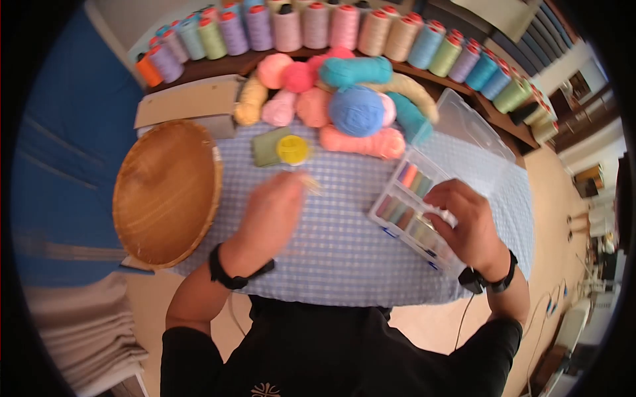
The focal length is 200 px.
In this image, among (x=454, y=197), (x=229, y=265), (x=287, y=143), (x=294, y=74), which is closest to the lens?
(x=454, y=197)

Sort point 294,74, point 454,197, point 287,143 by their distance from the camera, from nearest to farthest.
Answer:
point 454,197 < point 294,74 < point 287,143

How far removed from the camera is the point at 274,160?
0.37m

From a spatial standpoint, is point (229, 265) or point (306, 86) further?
point (306, 86)

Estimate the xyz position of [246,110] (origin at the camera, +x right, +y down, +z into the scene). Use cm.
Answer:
(-14.9, -18.5, 35.6)

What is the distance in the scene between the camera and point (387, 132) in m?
0.35

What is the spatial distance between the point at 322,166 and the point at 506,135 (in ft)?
1.77

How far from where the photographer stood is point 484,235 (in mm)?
178

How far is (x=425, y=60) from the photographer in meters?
0.31

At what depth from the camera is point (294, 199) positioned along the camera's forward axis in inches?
10.12

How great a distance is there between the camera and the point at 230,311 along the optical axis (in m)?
0.36

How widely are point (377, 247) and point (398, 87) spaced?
32.5 cm

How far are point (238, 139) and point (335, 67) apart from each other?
247 mm

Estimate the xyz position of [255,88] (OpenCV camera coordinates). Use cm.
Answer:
(-13.9, -24.2, 36.0)

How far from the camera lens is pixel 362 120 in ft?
0.93

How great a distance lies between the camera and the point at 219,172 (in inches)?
12.06

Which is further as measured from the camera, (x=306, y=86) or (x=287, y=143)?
(x=287, y=143)

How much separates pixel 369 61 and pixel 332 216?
0.29 metres

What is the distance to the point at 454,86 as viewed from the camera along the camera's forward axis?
1.134ft

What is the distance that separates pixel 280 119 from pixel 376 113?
0.19 m

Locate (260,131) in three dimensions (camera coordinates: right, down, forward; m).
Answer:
(-0.128, -0.154, 0.400)

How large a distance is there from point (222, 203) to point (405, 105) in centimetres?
43.0
